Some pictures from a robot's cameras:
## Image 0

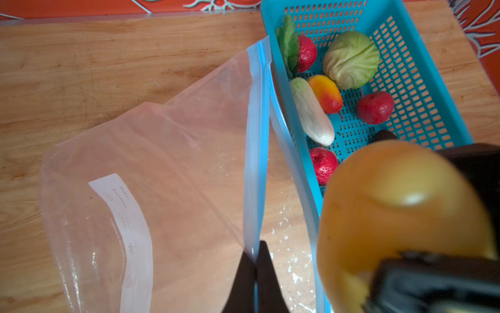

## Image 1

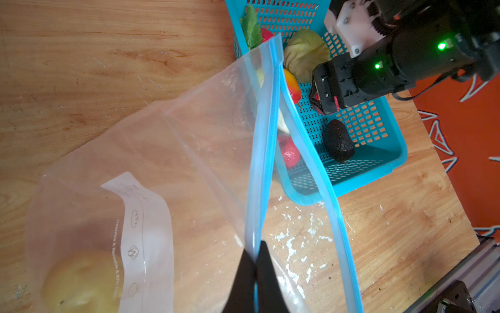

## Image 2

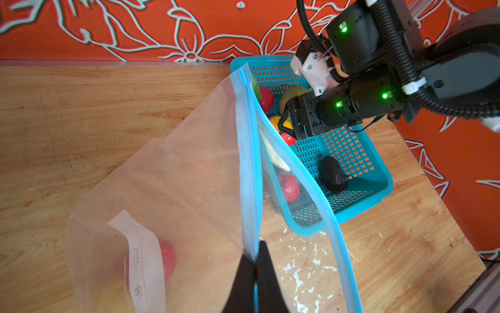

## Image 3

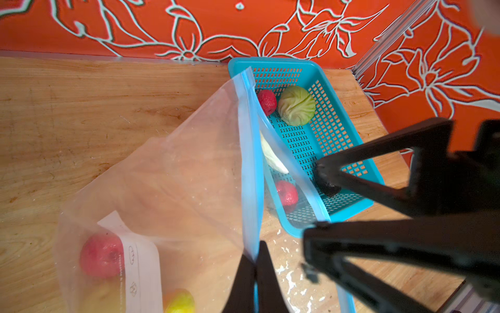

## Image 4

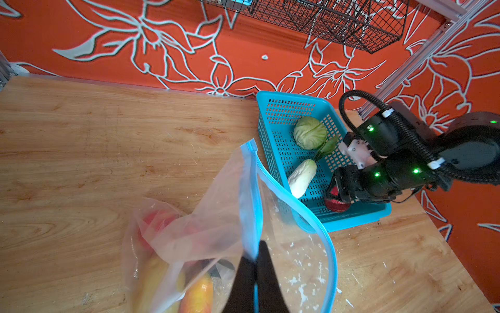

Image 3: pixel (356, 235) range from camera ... 6.5 cm
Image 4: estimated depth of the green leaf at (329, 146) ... 49.7 cm
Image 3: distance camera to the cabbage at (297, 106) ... 42.3 cm
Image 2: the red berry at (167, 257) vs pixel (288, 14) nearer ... the red berry at (167, 257)
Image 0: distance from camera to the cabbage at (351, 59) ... 30.9 cm
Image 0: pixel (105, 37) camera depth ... 35.8 cm
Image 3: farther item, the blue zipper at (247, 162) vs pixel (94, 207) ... pixel (94, 207)
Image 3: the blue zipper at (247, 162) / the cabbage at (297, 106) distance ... 35.6 cm
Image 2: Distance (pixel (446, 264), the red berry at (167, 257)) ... 66.1 cm
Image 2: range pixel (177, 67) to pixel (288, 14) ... 32.8 cm
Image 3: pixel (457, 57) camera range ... 51.4 cm
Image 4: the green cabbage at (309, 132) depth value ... 50.5 cm
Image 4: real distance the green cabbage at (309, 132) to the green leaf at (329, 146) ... 6.3 cm
